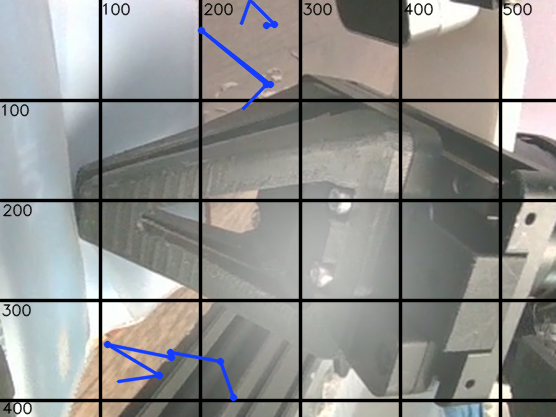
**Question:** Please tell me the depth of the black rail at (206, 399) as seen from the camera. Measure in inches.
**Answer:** 9.5 inches

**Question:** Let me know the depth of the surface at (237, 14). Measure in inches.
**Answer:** 9.4 inches

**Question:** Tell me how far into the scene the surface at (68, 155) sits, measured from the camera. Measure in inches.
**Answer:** 5.5 inches

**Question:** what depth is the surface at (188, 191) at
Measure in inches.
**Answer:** 5.6 inches

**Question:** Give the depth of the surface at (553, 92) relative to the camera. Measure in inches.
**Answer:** 24.9 inches

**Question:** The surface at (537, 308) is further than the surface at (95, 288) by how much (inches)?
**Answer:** 1.5 inches

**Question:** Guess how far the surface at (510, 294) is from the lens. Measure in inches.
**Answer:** 5.6 inches

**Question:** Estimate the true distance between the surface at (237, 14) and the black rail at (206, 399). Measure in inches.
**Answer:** 6.2 inches

